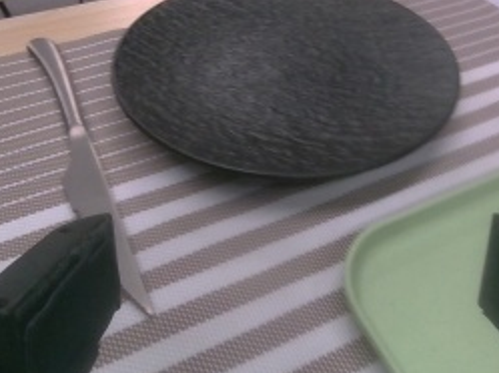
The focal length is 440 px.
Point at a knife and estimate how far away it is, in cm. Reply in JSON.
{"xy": [83, 181], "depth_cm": 22.8}
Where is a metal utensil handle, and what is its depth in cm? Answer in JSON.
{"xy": [43, 47], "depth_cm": 29.7}
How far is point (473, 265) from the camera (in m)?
0.199
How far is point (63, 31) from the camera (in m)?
0.367
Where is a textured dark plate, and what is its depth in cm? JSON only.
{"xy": [287, 77], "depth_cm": 27.8}
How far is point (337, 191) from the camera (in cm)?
22.9
